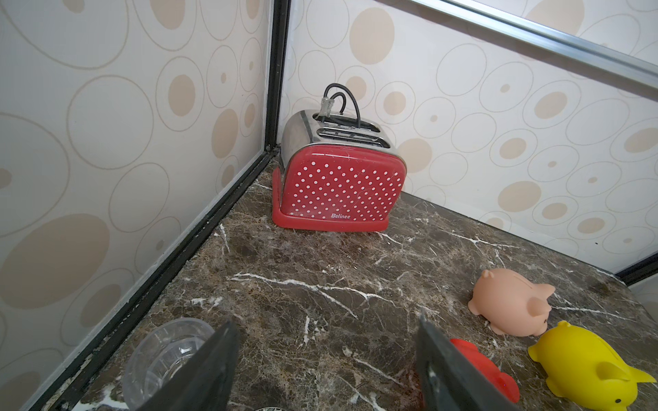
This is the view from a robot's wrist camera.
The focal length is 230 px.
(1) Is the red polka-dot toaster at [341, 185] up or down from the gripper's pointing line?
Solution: down
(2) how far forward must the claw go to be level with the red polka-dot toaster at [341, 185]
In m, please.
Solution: 0.345 m
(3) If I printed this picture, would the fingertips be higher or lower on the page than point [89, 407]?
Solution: higher
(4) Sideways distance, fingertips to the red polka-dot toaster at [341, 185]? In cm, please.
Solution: 3.0 cm right
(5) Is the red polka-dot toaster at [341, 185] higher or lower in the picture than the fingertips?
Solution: higher
